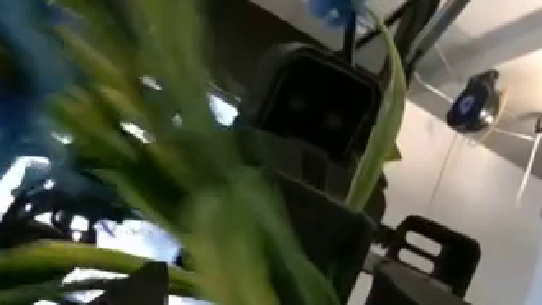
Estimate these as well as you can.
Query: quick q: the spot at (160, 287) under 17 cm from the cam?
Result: yes
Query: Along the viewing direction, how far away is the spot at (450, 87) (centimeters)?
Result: 305.9 cm
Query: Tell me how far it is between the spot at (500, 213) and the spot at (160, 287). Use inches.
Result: 125.6 in
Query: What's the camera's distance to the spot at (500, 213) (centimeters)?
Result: 300.1 cm
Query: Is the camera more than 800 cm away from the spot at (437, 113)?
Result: no
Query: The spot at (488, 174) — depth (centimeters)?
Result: 303.8 cm
